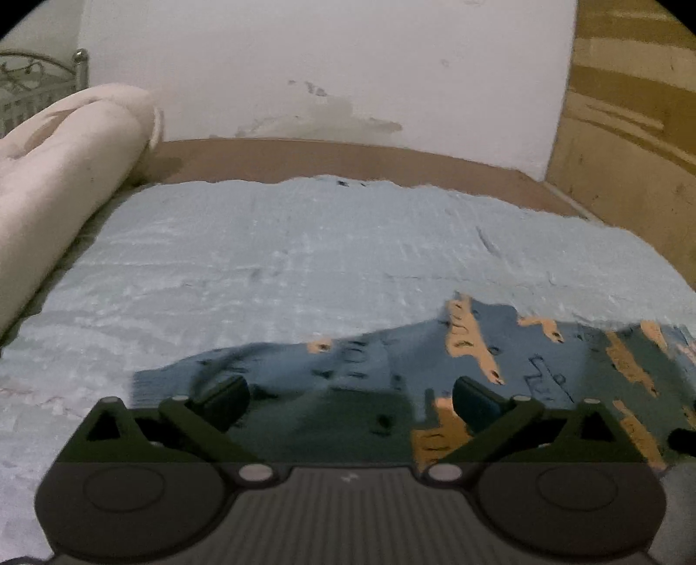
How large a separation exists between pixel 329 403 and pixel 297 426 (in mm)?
25

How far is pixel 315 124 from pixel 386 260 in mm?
1094

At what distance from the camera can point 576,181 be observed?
1063mm

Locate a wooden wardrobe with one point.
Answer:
(631, 130)

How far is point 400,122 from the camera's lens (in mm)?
1191

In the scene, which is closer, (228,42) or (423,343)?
(423,343)

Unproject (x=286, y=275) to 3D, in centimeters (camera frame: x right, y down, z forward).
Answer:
(-6.6, -2.5, 31.9)

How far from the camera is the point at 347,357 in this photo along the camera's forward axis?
0.695 ft

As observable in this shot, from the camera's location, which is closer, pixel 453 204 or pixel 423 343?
pixel 423 343

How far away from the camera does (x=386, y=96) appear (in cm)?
112.6

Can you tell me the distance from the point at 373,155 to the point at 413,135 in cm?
32.7

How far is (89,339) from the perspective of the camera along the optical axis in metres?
0.217

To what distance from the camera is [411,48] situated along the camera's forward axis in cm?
99.7

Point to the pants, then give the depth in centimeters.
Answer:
(392, 373), 20.8 centimeters

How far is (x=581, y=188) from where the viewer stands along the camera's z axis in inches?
40.85

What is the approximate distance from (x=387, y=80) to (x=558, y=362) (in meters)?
1.270

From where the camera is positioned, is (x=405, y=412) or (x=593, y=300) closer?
(x=405, y=412)

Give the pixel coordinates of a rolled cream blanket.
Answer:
[57, 174]

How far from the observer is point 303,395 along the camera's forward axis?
18.5 centimetres

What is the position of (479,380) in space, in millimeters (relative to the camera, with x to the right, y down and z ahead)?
(91, 57, 217)
